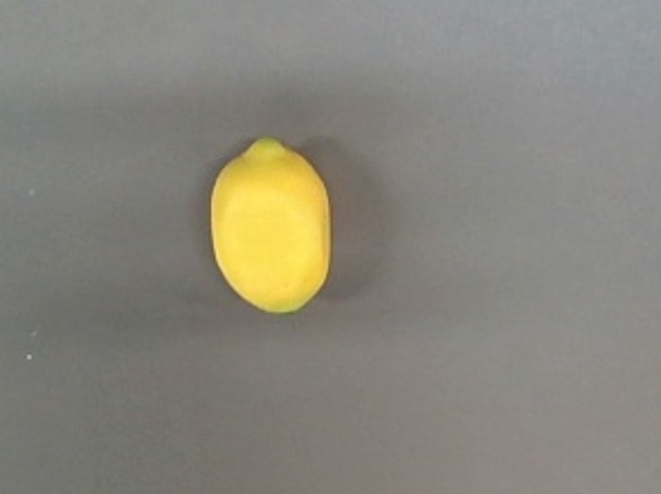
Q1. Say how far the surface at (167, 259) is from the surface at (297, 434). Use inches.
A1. roughly 5.1 in

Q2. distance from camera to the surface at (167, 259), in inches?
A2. Estimated at 20.0 in.

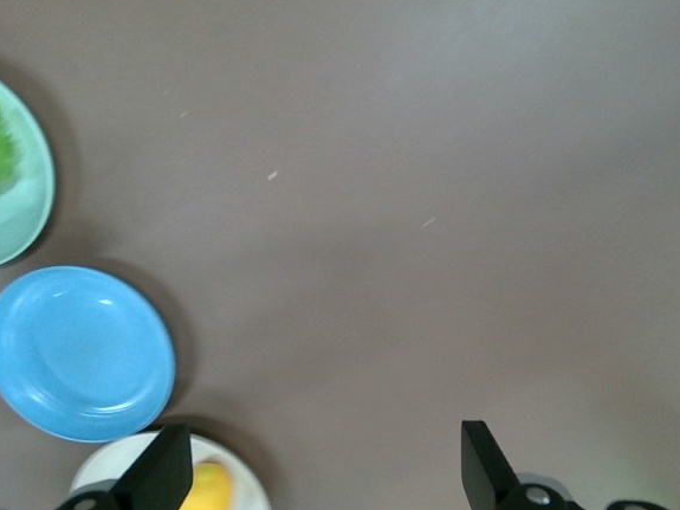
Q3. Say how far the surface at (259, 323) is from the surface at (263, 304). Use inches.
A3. roughly 0.9 in

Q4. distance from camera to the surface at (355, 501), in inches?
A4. Estimated at 20.8 in.

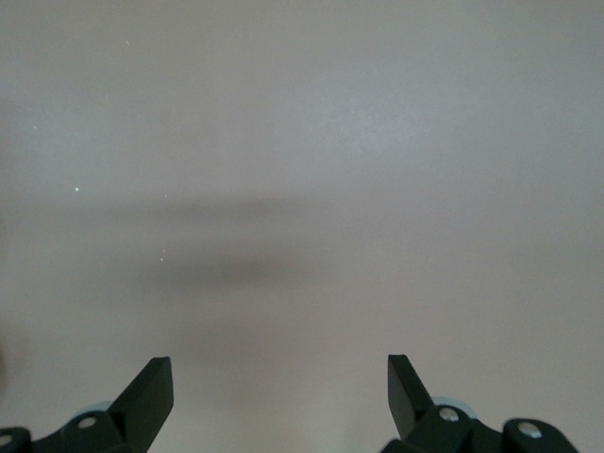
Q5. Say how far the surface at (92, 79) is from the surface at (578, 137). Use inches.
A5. roughly 27.2 in

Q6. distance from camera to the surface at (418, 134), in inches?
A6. Estimated at 20.3 in.

